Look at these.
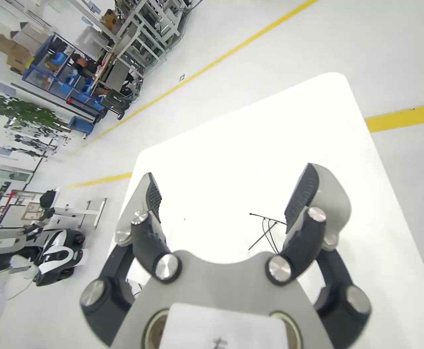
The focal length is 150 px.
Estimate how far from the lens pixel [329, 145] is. 0.34 m, roughly.
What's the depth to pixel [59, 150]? Around 4.86 m.
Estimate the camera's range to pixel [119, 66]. About 3.35 m from the camera.
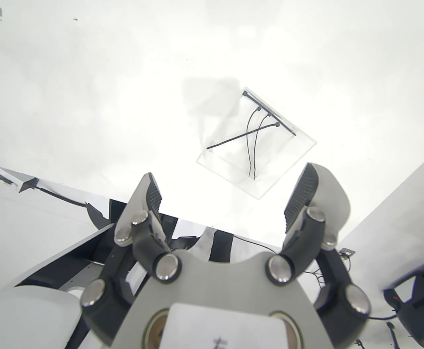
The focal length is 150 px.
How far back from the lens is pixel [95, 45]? Close to 0.16 m.
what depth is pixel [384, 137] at I'd estimate 0.19 m.
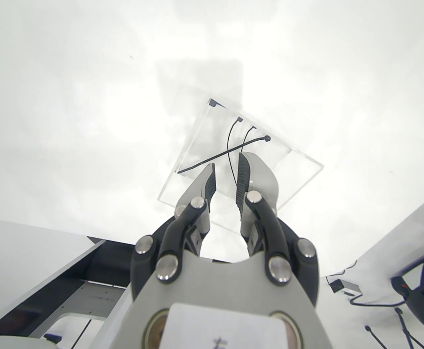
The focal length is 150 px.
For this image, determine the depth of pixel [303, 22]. Depth: 0.10 m.
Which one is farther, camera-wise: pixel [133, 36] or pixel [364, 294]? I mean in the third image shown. Farther: pixel [364, 294]
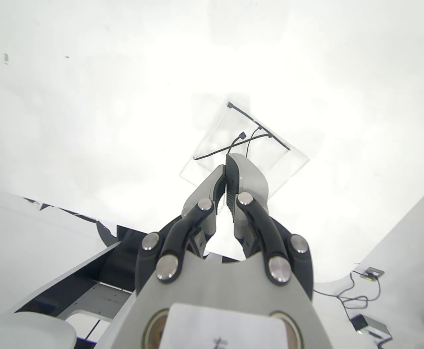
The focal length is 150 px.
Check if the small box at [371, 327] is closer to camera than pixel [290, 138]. No
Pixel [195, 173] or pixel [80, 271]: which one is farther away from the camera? Pixel [80, 271] is further.
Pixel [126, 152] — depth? Its depth is about 0.20 m.
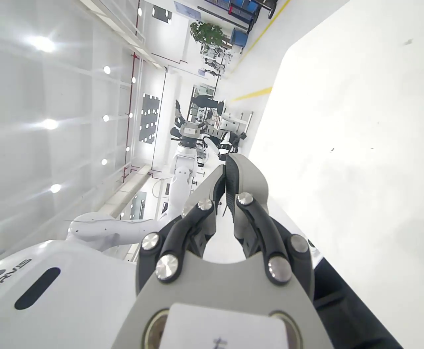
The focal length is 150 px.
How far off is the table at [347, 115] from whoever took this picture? The camera is 0.32 m from the table at [347, 115].
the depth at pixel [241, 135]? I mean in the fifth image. Estimated at 2.96 m.
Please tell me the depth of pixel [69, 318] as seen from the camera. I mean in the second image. It's 0.26 m away.
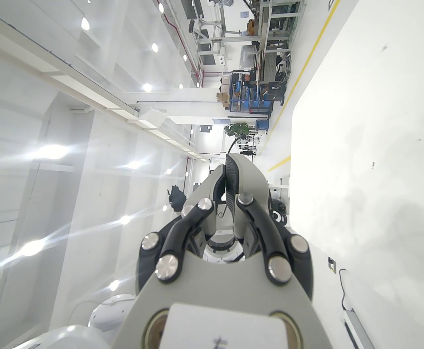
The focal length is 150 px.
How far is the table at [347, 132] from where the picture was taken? It's 0.33 m away.
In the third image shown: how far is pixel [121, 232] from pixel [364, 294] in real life Estimated: 2.38 m.
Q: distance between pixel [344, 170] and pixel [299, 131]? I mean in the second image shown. I get 0.09 m.
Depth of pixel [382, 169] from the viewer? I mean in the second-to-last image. Estimated at 0.24 m.
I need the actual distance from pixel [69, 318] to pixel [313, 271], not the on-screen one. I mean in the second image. Best guess: 1.66 m.
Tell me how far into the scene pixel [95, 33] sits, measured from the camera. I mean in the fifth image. I'd say 4.86 m.
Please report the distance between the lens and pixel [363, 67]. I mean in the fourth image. That's 0.14 m.
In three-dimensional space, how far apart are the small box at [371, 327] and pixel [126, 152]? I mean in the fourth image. approx 2.15 m
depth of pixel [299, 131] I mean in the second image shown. Depth: 0.19 m.
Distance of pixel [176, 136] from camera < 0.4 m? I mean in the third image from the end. Yes
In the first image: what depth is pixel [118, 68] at Estimated at 3.34 m.
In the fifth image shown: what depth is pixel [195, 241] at Approximately 0.08 m.
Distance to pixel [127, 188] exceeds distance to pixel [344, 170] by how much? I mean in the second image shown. It's 0.03 m deeper.
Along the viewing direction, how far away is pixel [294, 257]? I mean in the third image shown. Looks like 0.06 m.
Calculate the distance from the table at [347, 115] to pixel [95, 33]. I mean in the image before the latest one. They're about 7.67 m apart.
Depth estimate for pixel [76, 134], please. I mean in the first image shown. The depth is 4.58 m.
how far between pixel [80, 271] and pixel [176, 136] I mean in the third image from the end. About 0.59 m.
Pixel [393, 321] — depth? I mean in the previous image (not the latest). Close to 0.19 m.
